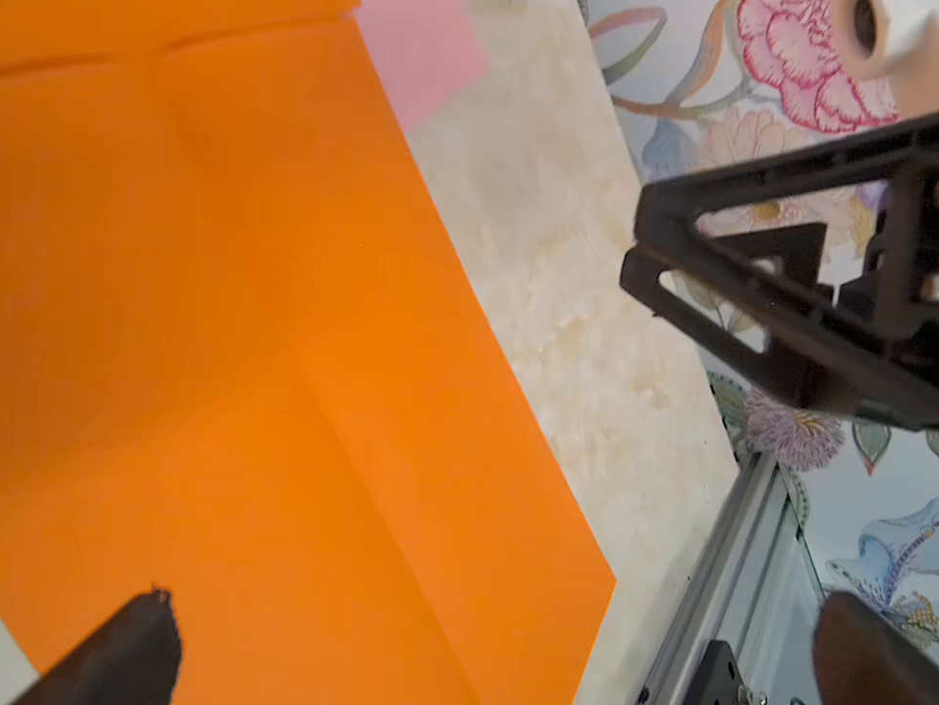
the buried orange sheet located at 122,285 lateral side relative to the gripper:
left
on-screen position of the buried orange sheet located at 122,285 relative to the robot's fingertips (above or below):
above
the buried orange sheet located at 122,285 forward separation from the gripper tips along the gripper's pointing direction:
0.11 metres
